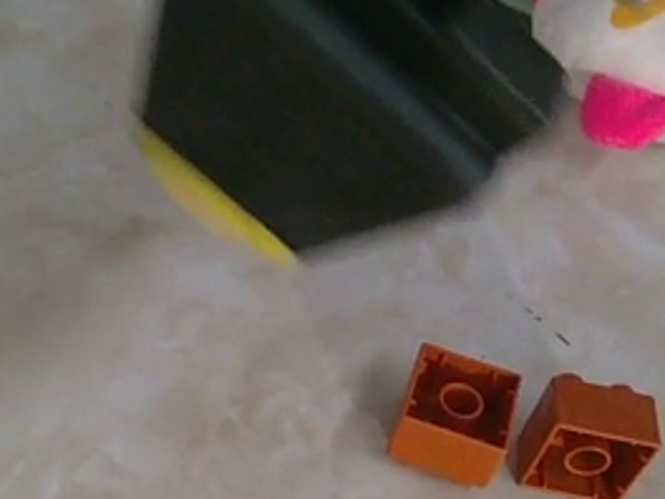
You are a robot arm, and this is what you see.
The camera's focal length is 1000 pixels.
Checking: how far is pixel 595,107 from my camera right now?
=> 16.2 in
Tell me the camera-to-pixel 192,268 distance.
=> 13.4 in
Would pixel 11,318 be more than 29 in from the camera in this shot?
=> No
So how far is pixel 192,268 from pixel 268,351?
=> 1.7 in
